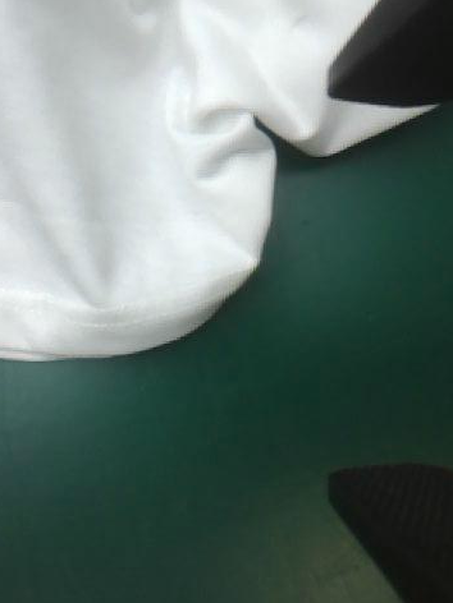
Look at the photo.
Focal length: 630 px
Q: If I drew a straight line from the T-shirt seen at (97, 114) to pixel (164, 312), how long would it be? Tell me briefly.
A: The vector from the T-shirt seen at (97, 114) to pixel (164, 312) has a length of 0.072 m.
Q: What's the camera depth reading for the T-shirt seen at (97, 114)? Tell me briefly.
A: The T-shirt seen at (97, 114) has a depth from the camera of 0.213 m.
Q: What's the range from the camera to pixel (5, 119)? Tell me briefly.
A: Pixel (5, 119) sits 0.209 m from the camera.
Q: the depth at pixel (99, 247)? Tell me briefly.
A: The camera is separated from pixel (99, 247) by 0.209 m.
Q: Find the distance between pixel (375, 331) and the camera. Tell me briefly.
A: The depth of pixel (375, 331) is 0.225 m.
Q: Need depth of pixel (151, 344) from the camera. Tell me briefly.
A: Relative to the camera, pixel (151, 344) sits at a depth of 0.205 m.
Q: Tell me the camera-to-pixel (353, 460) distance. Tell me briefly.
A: Pixel (353, 460) is at a depth of 0.221 m.
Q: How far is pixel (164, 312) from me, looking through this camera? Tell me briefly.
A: The camera sees pixel (164, 312) at a depth of 0.204 m.
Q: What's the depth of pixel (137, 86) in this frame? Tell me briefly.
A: In this image, the depth of pixel (137, 86) is roughly 0.215 m.
